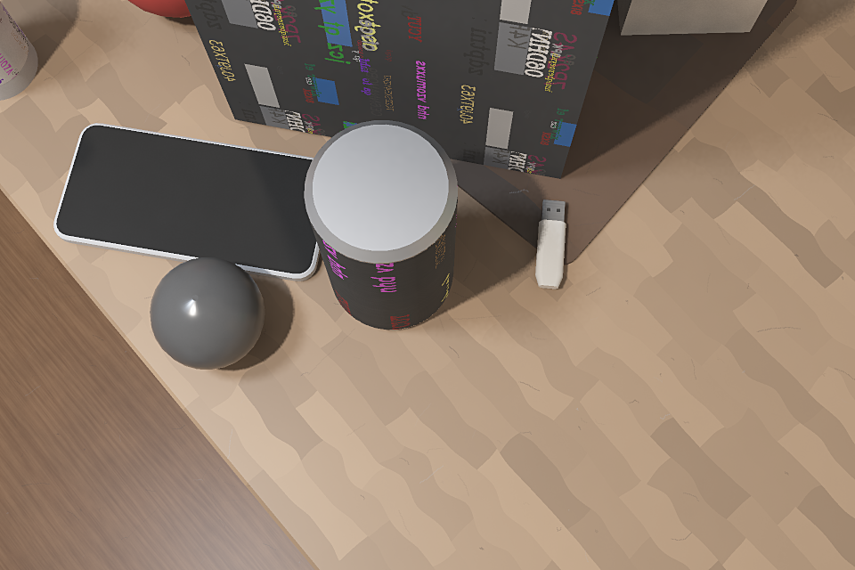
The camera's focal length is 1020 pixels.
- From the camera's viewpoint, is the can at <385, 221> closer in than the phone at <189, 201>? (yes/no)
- yes
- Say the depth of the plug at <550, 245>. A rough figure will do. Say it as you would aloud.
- fifty-five centimetres
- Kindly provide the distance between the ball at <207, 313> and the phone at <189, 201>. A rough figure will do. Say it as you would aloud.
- nine centimetres
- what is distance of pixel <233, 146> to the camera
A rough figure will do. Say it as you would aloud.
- fifty-seven centimetres
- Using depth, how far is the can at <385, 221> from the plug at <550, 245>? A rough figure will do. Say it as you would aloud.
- fourteen centimetres
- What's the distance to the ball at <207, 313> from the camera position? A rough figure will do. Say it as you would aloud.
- forty-nine centimetres
